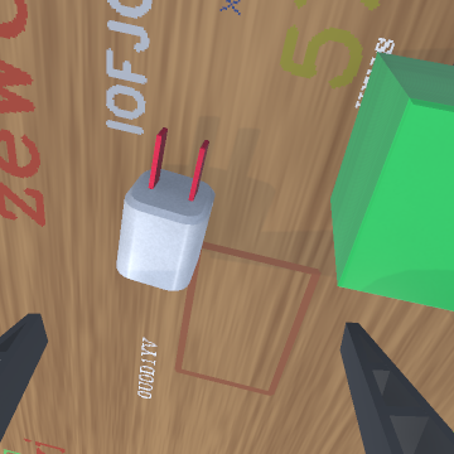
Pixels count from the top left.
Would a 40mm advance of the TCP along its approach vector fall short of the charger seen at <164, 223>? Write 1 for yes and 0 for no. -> 0
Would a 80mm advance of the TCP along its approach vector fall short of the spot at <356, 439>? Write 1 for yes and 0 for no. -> 0
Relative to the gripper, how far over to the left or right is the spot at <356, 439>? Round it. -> 3in to the right, roughly.
